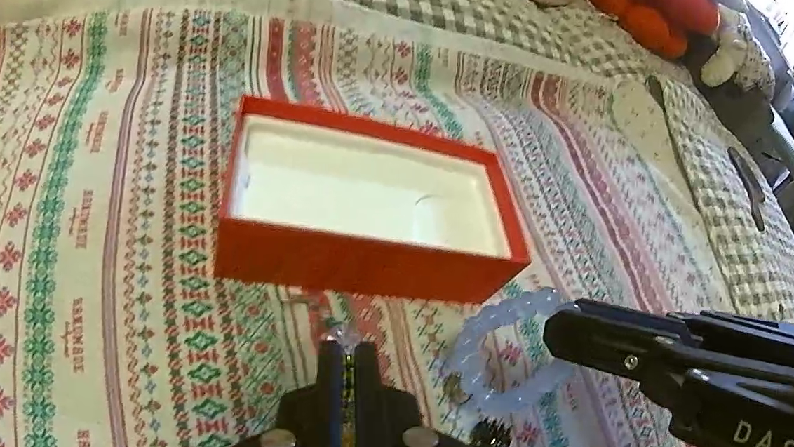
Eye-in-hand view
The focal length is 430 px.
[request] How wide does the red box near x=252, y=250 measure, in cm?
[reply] Somewhere near 10.8 cm.
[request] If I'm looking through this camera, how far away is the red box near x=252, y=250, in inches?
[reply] Looks like 8.3 in.
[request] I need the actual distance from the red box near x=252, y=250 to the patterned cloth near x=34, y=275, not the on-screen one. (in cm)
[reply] roughly 12.8 cm
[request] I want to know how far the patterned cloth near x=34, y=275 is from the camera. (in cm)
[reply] The depth is 19.3 cm.
